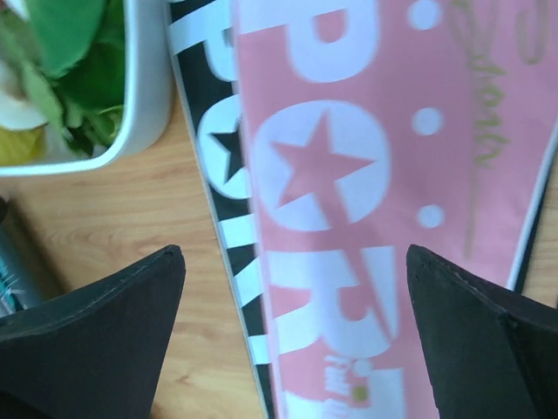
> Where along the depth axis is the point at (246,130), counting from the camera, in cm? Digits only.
29.4
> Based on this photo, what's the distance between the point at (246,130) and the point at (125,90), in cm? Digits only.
13.5
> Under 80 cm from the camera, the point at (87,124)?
yep
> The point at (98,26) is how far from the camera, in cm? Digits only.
29.8
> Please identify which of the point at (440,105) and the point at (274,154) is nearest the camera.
point at (440,105)
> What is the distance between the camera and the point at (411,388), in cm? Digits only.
26.4
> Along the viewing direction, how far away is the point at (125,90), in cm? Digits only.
34.6
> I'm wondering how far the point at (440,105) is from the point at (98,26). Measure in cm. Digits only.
26.6
